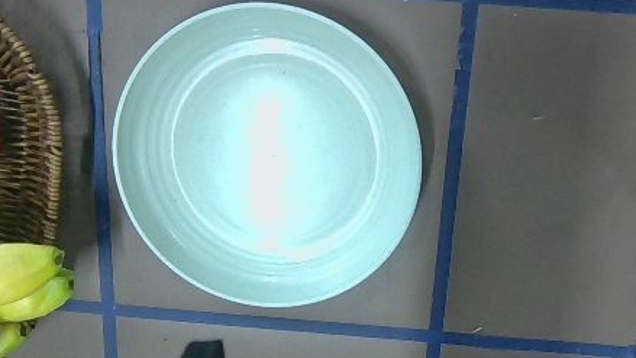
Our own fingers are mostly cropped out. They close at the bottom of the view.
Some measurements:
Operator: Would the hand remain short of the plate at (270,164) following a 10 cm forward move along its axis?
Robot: Yep
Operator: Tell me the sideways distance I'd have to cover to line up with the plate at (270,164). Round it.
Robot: Roughly 0.09 m to the left for the plate at (270,164).
